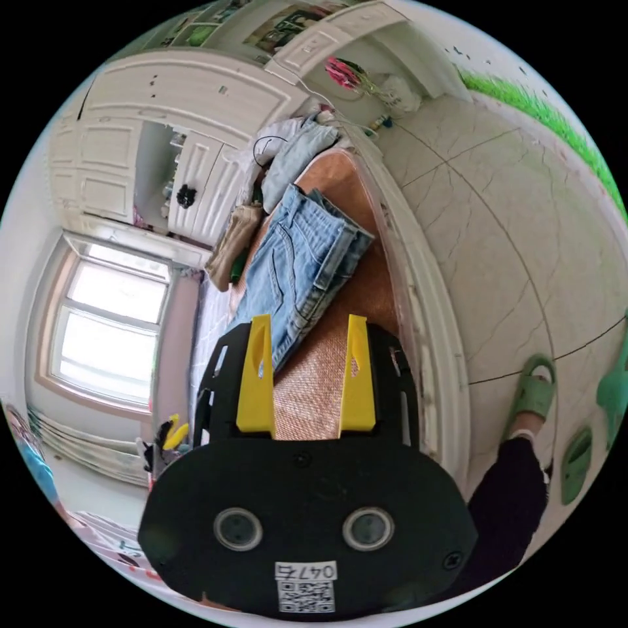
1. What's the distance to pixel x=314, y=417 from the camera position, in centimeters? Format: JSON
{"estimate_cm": 22.4}
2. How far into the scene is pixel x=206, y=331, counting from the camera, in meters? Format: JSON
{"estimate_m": 1.269}
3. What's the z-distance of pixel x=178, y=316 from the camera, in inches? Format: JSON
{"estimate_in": 74.5}
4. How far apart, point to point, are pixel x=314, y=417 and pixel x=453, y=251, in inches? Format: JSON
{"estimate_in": 29.1}
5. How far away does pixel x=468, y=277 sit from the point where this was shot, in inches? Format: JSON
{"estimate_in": 20.5}
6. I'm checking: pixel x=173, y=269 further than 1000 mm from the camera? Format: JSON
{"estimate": true}
